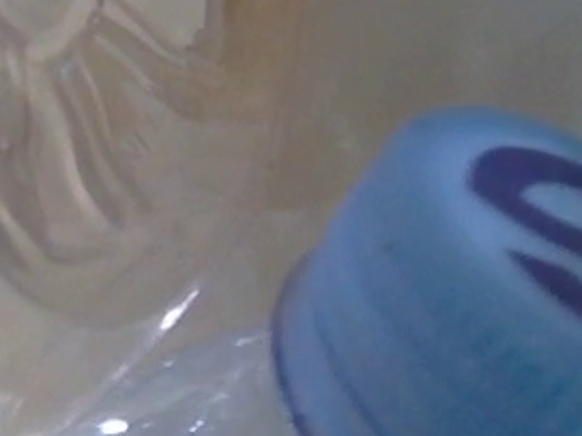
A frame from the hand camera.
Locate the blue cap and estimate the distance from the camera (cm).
column 557, row 364, 6.9 cm
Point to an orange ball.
No orange ball in this image
